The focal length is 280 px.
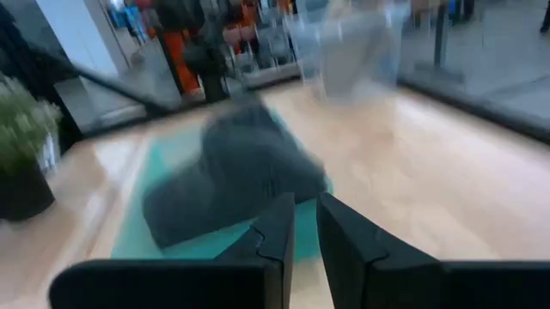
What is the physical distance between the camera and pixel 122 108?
79.6 centimetres

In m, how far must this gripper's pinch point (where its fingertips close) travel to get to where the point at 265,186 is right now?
0.157

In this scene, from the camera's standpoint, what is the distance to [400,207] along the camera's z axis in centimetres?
28.6

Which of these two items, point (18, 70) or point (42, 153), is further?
point (18, 70)

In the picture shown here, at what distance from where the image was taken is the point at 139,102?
2.245 feet

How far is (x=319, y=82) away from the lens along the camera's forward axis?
566mm

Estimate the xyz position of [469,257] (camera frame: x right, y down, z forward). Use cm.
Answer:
(15.7, 8.2, 22.4)

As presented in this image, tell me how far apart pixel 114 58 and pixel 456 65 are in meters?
4.648

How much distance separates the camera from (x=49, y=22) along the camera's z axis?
390.2 cm

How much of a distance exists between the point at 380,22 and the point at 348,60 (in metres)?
0.079

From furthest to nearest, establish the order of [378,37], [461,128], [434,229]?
[378,37]
[461,128]
[434,229]

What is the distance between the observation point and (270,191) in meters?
0.263

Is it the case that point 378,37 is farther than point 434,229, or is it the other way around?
point 378,37

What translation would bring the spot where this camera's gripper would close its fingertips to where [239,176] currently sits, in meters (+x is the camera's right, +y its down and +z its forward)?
(-0.047, 0.001, 0.163)

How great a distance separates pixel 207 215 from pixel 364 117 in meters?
0.327

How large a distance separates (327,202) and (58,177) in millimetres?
610

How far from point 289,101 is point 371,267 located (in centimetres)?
57.8

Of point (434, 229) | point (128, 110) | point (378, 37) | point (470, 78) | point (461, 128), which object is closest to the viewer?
point (434, 229)

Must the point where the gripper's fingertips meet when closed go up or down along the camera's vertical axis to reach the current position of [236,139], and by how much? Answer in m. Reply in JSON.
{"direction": "up", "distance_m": 0.036}

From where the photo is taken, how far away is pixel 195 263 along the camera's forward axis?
0.036 meters

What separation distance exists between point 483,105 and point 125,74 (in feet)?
16.381

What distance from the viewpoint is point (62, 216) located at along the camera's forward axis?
400 millimetres

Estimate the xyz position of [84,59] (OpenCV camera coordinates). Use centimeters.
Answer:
(-292.2, -148.2, 419.2)

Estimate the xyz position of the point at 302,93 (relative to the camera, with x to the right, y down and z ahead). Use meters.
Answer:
(0.061, -0.148, 0.647)

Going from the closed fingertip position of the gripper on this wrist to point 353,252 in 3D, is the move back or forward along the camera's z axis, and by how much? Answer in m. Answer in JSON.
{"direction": "back", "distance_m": 0.044}

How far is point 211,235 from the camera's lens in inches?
10.42

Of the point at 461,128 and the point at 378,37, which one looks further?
the point at 378,37
